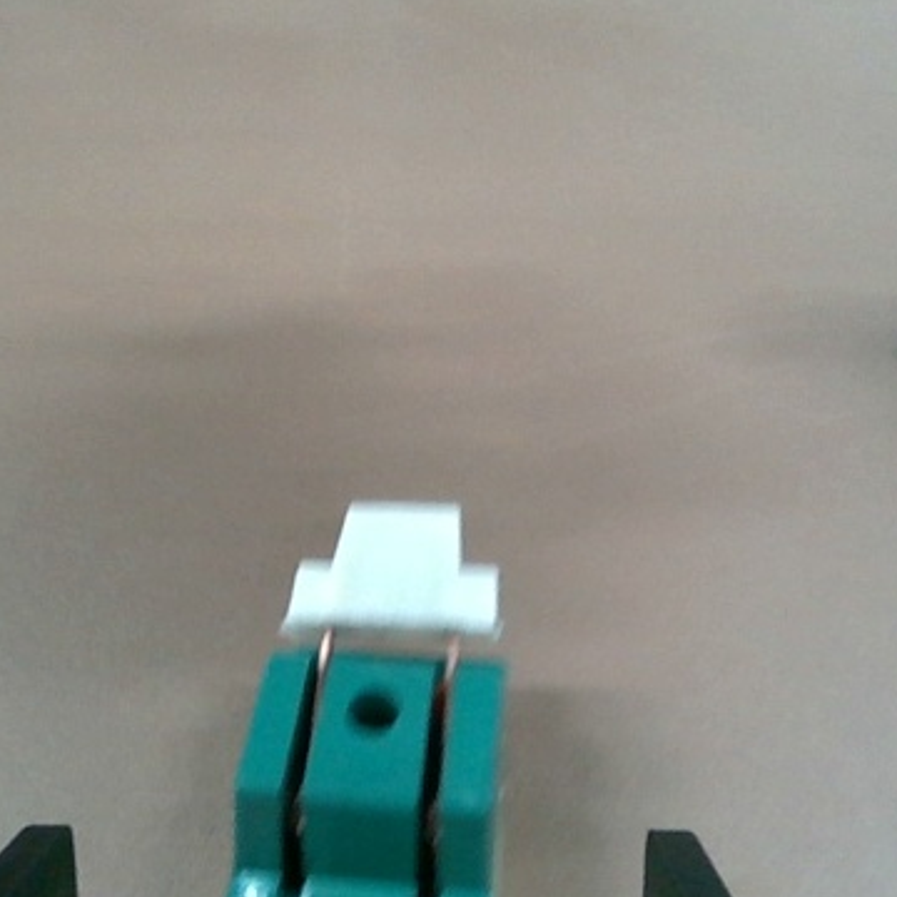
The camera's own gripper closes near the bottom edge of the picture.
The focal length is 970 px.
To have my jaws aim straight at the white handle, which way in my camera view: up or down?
Up.
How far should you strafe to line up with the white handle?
Right by 0.6 centimetres.
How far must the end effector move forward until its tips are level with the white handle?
2.3 centimetres.
